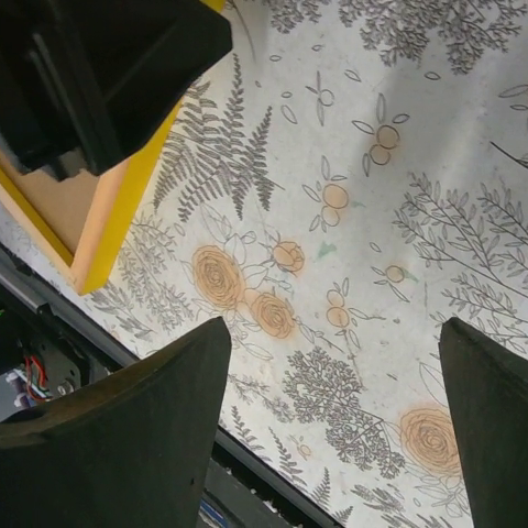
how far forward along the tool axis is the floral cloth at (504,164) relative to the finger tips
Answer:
approximately 5.6 cm
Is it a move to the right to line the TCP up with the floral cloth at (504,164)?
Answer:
yes
